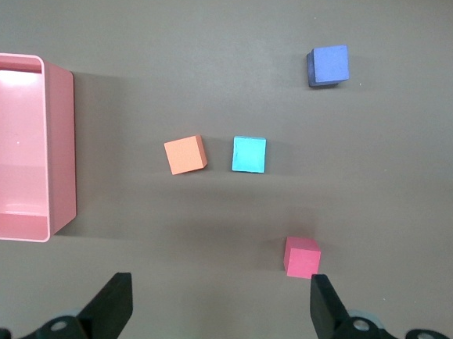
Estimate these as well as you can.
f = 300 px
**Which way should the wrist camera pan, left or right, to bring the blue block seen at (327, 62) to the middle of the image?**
right

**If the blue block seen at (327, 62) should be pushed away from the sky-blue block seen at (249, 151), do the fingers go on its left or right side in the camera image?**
left

